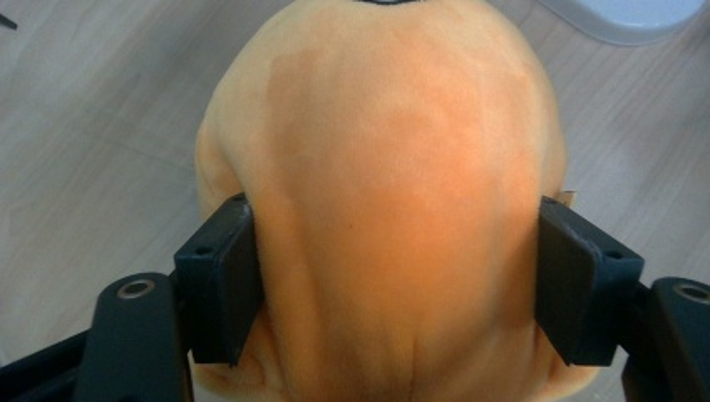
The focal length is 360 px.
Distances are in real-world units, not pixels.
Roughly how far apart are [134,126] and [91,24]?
0.069 metres

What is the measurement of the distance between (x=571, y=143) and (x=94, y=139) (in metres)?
0.260

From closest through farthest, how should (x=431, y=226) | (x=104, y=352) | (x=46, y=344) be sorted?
1. (x=104, y=352)
2. (x=431, y=226)
3. (x=46, y=344)

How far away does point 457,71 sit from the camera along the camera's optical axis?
0.086m

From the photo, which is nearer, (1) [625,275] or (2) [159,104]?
(1) [625,275]

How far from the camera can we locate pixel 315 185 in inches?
3.31

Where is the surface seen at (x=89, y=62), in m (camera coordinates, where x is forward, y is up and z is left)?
(0.207, 0.080, 0.153)

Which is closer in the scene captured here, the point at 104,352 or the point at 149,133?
the point at 104,352

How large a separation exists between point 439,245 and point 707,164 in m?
0.195

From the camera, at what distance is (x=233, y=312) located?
0.076 meters

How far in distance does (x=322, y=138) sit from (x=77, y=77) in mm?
202

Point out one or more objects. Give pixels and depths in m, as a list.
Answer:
- orange plush [377, 183]: 0.082 m

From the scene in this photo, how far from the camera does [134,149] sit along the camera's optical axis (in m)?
0.200

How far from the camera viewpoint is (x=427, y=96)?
3.32 inches

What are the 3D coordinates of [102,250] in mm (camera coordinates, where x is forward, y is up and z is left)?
(194, -26, 136)

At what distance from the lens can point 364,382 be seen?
85mm

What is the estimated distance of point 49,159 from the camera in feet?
0.661

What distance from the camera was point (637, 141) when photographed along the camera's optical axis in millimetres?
188
